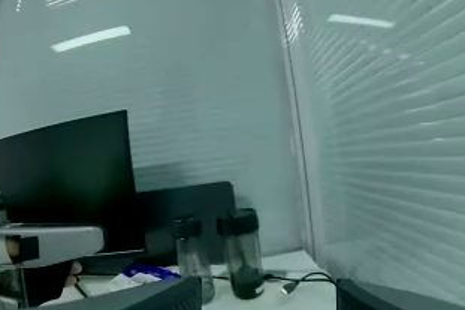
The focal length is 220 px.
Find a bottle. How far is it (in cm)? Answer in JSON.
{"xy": [186, 228], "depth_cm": 44.0}
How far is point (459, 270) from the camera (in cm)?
20.4
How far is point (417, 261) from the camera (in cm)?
27.9
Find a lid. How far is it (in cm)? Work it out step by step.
Pixel: (242, 220)
Endpoints: (217, 222), (257, 222)
Span in pixels = 257 − 217 = 40 px
Actual span ≈ 8.4 cm
Depth = focal length × actual span ÷ span in pixels = 220 × 8.4 ÷ 40 = 46.2 cm
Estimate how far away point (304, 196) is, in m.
0.700
